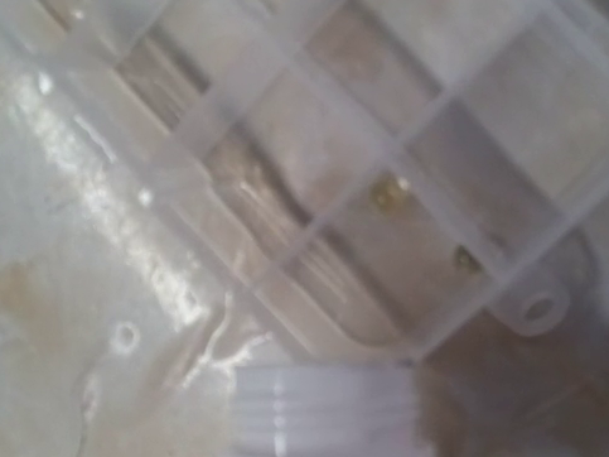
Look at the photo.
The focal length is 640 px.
Between the spot at (503,148) and the spot at (435,255), what's the distance? Give it in cm. A rough figure will do. Use a full sentence. -> Measured point to point, the spot at (503,148) and the spot at (435,255) are 2 centimetres apart.
How far into the scene is the box near (341,133), counting from the camera? Give it in cm. A rough figure will do. Use a full sentence. -> Measured from the camera, the box near (341,133) is 11 centimetres away.
I'd like the distance from the camera to the spot at (435,245). Give it in cm. A rough figure will do. Use a full sentence. -> The depth of the spot at (435,245) is 11 centimetres.
how far away is the spot at (130,96) from the box near (341,133)
Give it in cm. A rough figure will do. Use a full sentence. -> A straight line from the box near (341,133) to the spot at (130,96) would be 4 centimetres long.
